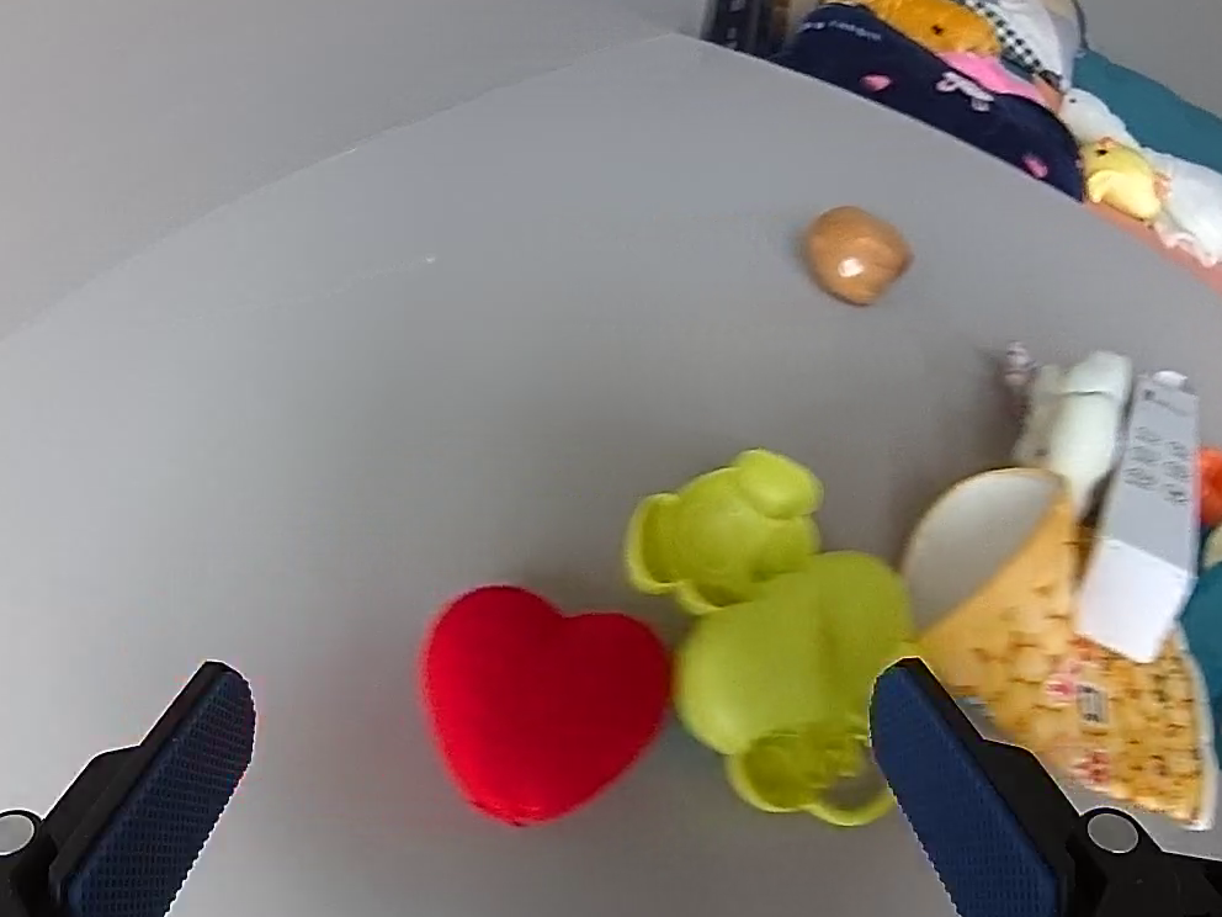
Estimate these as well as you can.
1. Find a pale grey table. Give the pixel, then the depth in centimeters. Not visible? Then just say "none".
(317, 380), 21.3 cm
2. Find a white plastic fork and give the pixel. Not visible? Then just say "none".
none
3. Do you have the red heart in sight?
Yes
